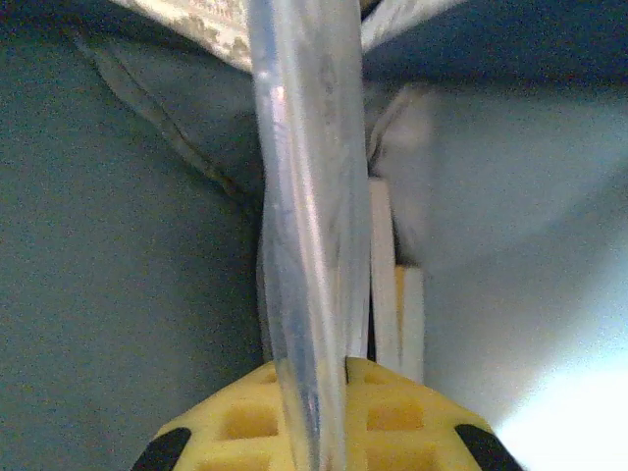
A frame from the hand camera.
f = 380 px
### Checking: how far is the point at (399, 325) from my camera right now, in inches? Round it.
It's about 9 in away.

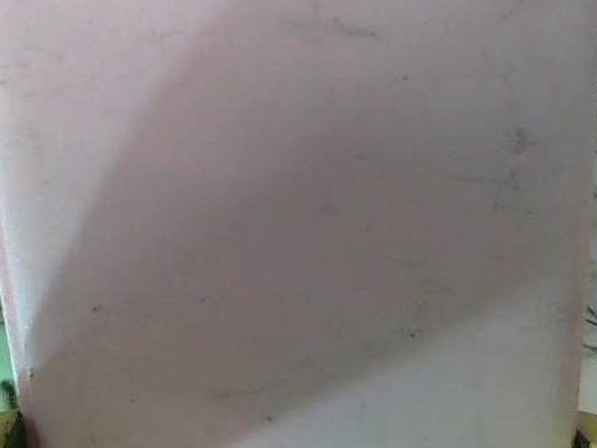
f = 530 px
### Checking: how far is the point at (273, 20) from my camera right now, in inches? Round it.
It's about 3 in away.

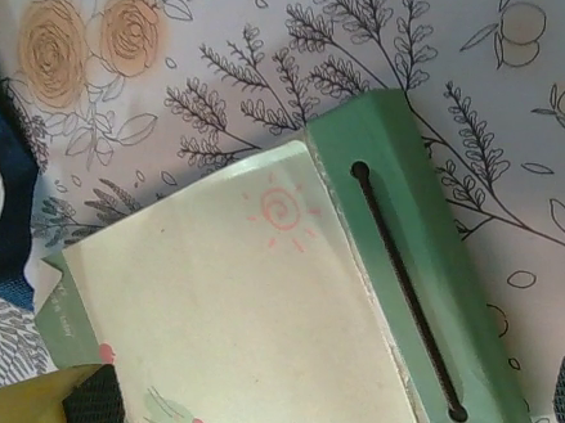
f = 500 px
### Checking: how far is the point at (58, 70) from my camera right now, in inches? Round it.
It's about 7 in away.

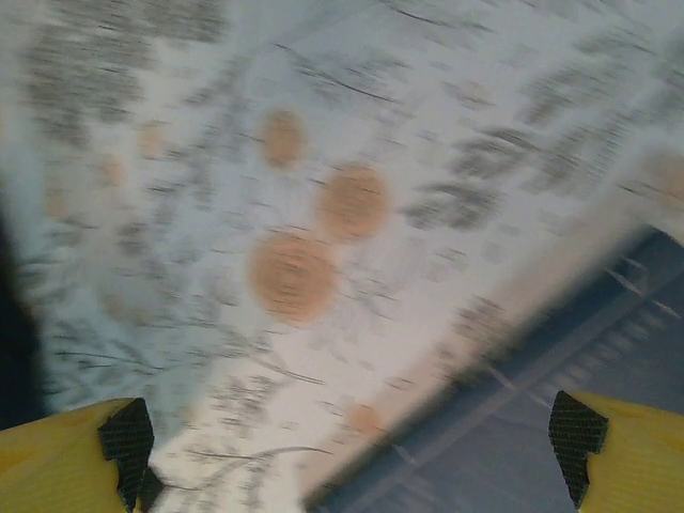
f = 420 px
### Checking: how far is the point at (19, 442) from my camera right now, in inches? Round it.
It's about 3 in away.

